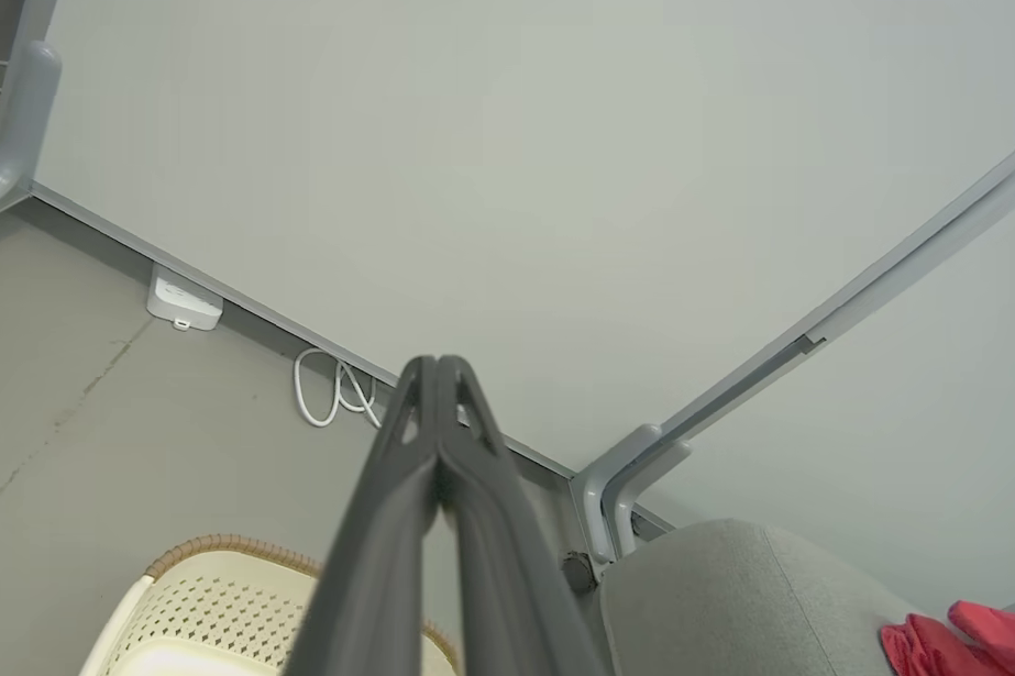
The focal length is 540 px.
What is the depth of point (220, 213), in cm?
67.3
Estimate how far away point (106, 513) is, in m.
0.522
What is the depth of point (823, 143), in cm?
61.4
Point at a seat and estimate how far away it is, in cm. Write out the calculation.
Pixel: (737, 627)
Edge pixels: (605, 633), (879, 633)
Size in the image = 879 - 605 = 274 px
Real size ~ 28.0 cm
Depth = focal length * real size / size in the image = 540 * 28.0 / 274 = 55.2 cm
